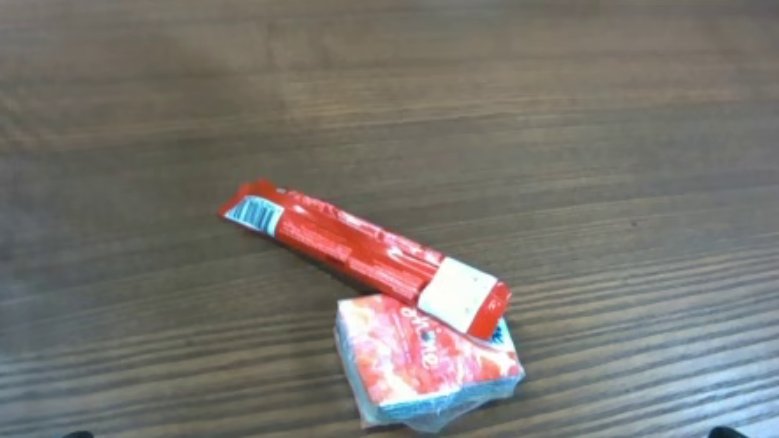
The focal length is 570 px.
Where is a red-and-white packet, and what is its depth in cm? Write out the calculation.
Position in the image: (412, 273)
Endpoints: (354, 276), (378, 227)
Size in the image = sqrt((378 - 354)^2 + (276 - 227)^2) = 55 px
Real size ≈ 2.5 cm
Distance from the camera = focal length * real size / size in the image = 570 * 2.5 / 55 = 25.9 cm
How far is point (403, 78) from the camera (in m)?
0.378
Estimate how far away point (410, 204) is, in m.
0.320
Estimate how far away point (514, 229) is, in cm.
32.4
